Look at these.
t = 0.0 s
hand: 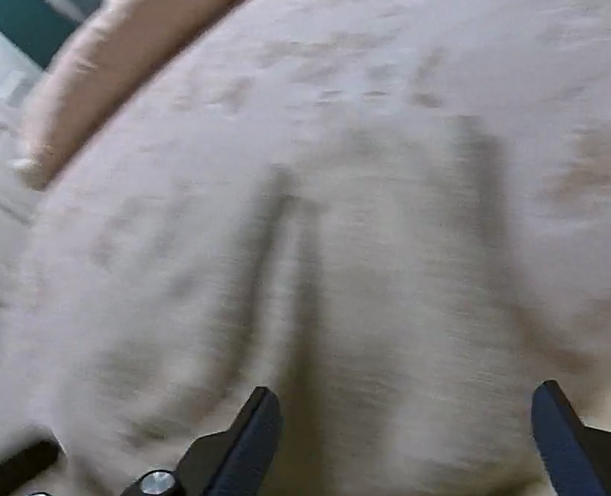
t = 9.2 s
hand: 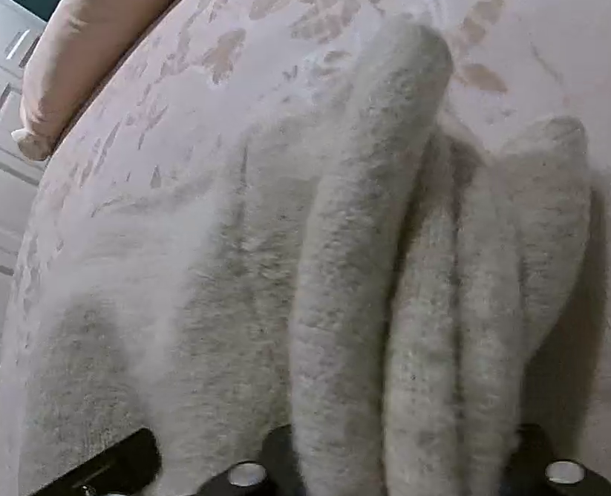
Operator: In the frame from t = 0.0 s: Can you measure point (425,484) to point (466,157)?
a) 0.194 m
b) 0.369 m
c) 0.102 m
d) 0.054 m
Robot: a) 0.194 m
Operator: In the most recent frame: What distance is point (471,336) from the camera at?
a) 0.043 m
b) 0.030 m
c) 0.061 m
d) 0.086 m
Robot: d) 0.086 m
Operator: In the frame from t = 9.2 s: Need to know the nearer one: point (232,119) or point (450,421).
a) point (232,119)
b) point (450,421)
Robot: b) point (450,421)
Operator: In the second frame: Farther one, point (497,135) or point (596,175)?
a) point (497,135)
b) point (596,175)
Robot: a) point (497,135)
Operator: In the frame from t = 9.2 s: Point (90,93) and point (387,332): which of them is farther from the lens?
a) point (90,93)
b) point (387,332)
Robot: a) point (90,93)
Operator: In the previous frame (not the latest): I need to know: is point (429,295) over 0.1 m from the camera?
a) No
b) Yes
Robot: b) Yes
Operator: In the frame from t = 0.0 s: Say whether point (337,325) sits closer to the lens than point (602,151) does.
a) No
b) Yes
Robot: a) No
